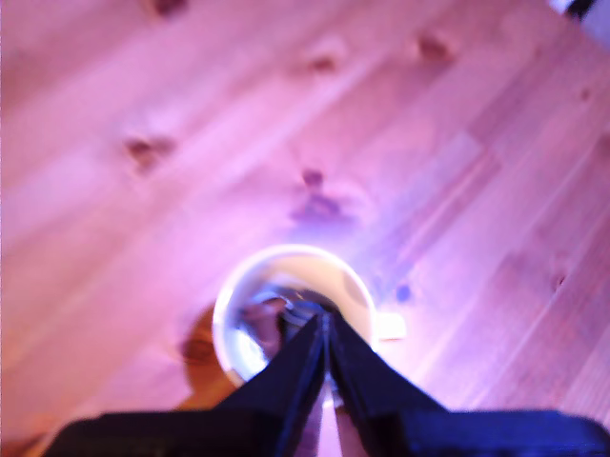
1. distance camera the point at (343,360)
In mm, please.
97 mm.
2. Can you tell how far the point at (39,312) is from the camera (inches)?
Close to 11.2 in.
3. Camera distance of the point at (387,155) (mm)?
Roughly 374 mm.
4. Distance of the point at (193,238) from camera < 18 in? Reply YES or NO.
YES.
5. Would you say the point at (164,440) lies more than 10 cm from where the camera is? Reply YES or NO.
NO.
